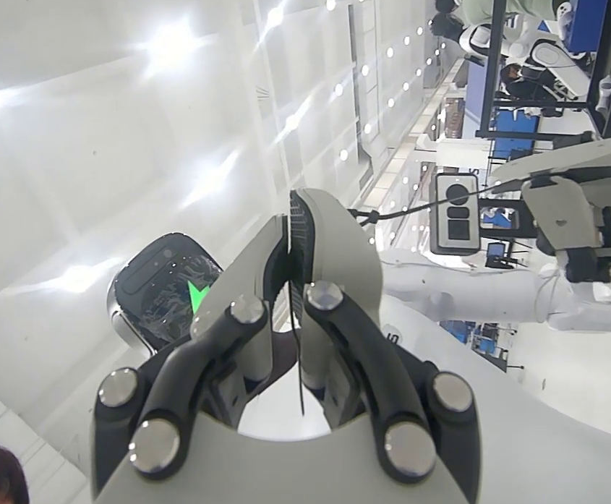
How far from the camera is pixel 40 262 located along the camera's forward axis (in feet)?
10.09

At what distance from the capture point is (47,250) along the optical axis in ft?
10.14

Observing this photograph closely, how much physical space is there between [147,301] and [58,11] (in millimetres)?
3815

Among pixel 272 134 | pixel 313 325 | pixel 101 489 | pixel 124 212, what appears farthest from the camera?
pixel 272 134

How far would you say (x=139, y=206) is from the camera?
3619 millimetres

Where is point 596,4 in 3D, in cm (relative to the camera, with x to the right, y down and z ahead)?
(116.9, -97.6, 126.7)

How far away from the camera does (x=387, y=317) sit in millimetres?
455

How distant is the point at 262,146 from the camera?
4.64 meters

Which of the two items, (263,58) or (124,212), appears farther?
(263,58)

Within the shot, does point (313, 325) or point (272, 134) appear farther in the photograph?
point (272, 134)

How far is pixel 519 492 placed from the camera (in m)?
0.36

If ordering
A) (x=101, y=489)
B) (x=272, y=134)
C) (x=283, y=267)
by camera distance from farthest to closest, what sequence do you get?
1. (x=272, y=134)
2. (x=283, y=267)
3. (x=101, y=489)

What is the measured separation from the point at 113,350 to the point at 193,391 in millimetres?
4410

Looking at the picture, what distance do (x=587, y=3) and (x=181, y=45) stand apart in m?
3.65

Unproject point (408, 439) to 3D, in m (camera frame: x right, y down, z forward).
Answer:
(0.018, 0.031, 0.063)

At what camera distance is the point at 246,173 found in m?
4.53

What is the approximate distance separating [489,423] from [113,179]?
3.81 meters

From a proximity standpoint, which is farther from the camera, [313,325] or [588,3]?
[588,3]

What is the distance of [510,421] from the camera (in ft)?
1.32

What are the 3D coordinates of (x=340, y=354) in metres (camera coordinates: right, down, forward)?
(0.009, 0.024, 0.086)

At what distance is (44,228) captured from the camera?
119.15 inches

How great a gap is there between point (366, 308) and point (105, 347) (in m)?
4.36

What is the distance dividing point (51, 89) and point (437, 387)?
3.90m
